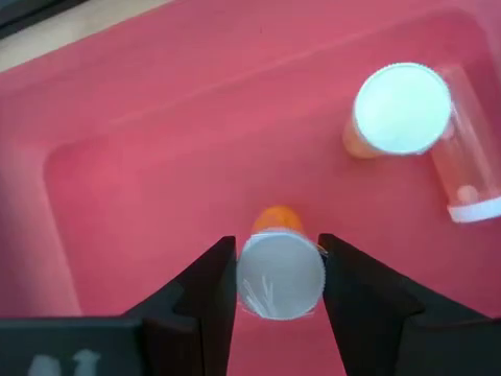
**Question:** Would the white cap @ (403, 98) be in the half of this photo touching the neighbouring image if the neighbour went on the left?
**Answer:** no

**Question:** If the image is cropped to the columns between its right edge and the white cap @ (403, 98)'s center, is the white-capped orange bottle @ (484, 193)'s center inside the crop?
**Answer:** yes

